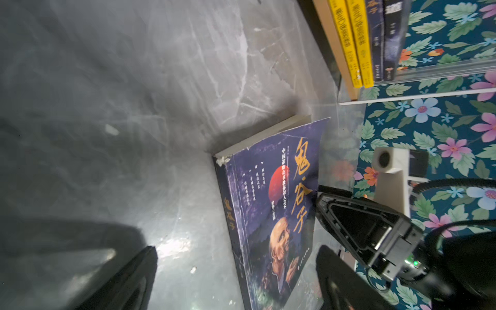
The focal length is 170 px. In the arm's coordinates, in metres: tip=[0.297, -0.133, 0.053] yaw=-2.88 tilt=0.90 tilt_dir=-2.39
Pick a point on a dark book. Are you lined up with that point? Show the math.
Dark book: at (395, 41)
Spot straight below the gripper: (190, 230)
Gap right in the picture ≈ 0.216 m
Gap up in the picture ≈ 0.167 m
Picture right, in the arm's axes = (cos(yaw), sin(yaw)) = (cos(-2.88), sin(-2.88)) = (-0.966, -0.259)
Picture up, in the arm's axes = (-sin(yaw), cos(yaw)) = (0.259, -0.966)
Move = gap right × picture right + gap up × picture up = 0.216 × (-0.966, -0.259) + 0.167 × (0.259, -0.966) = (-0.165, -0.217) m
Target = tip + move = (0.297, -0.133) + (-0.165, -0.217) = (0.132, -0.350) m
Length of the move = √((-0.165)² + (-0.217)²) = 0.273 m
Lined up (within 0.02 m)? 0.273 ≥ 0.02, so no
